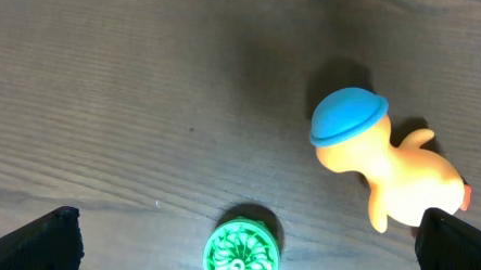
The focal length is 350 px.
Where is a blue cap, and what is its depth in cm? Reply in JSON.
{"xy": [351, 111], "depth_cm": 21.3}
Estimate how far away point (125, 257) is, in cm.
26.7
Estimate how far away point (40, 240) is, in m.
0.078
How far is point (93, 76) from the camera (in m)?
0.292
